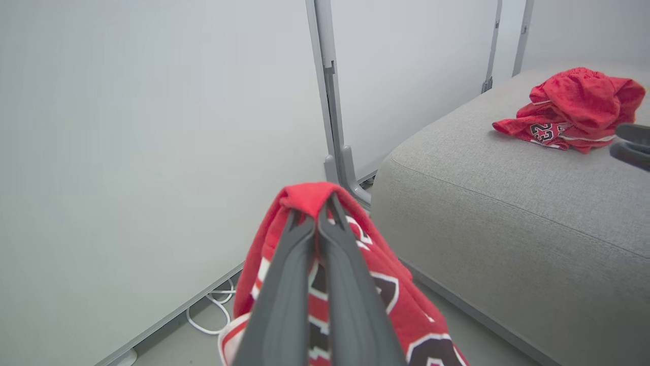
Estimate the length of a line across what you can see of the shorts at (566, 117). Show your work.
Real size: about 12.9 cm
Opposite edges: (559, 149), (579, 68)
Size in pixels = sqrt((579 - 559)^2 + (149 - 68)^2) = 83 px
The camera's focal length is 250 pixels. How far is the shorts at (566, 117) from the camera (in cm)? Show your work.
Distance = focal length * real size / size in pixels = 250 * 12.9 / 83 = 38.9 cm
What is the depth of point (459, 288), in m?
0.449
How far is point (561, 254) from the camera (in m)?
0.302
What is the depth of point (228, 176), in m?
0.577
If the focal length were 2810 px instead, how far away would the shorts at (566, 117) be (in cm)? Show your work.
Distance = focal length * real size / size in pixels = 2810 * 12.9 / 83 = 436.7 cm
